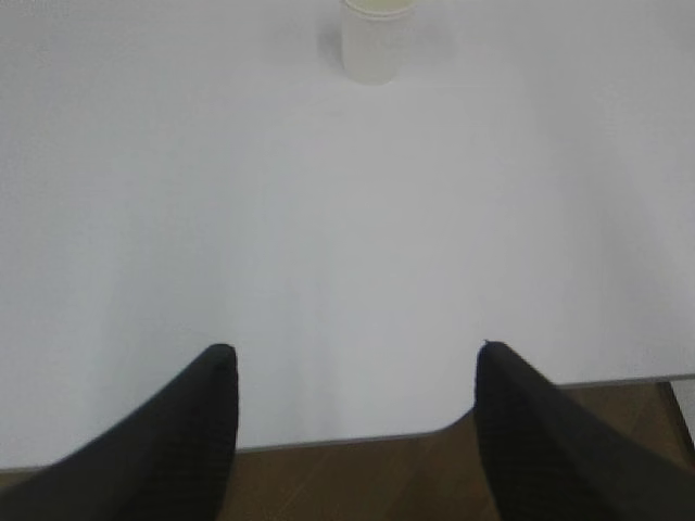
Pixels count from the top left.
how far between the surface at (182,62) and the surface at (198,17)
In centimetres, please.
approx 6.3 centimetres
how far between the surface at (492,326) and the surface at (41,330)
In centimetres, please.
approx 31.3 centimetres
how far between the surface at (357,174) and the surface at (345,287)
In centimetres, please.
approx 10.7 centimetres
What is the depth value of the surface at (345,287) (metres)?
Close to 0.396 metres.
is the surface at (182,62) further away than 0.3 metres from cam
Yes
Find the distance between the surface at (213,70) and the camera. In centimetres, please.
About 50.1 centimetres from the camera.
